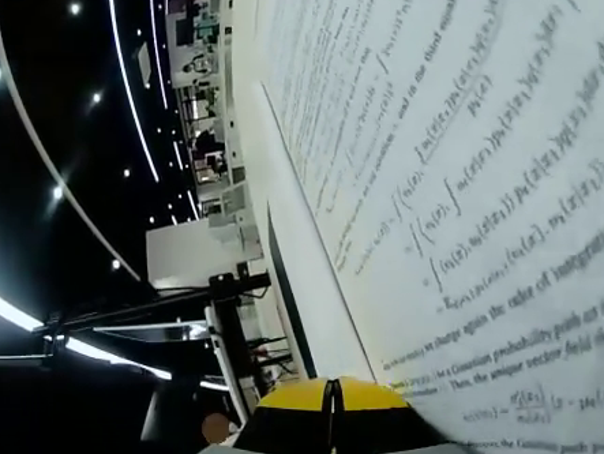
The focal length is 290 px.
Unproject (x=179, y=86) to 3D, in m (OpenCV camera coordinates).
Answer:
(-2.576, -2.951, 5.096)

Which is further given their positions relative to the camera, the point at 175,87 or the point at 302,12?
the point at 175,87

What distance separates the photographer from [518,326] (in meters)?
0.04

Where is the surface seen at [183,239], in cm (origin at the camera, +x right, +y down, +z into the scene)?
(-194.4, 16.7, 443.2)

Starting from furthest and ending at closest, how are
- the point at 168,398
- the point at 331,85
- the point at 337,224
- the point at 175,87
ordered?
the point at 175,87, the point at 168,398, the point at 337,224, the point at 331,85

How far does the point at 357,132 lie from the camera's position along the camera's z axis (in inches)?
3.54

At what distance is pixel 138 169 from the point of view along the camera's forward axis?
4580 millimetres

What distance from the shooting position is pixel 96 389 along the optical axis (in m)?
2.55

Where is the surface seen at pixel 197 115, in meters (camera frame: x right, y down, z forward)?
(-2.114, -2.259, 5.199)

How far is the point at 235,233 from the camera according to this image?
3977mm

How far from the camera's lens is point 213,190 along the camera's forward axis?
5170 mm

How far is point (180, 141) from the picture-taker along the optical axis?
522.4cm

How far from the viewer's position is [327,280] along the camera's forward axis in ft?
0.52

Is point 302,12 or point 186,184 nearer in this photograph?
point 302,12

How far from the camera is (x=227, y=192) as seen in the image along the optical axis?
3224 mm

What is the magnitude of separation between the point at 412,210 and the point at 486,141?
2.9cm

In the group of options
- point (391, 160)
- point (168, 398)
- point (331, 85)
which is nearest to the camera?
point (391, 160)

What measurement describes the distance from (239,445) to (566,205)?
0.09 m

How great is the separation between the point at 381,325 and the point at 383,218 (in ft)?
0.12

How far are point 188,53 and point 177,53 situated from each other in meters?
0.24

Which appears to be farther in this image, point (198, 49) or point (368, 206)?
point (198, 49)

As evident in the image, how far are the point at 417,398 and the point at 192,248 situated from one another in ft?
15.14

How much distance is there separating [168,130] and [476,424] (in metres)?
6.16
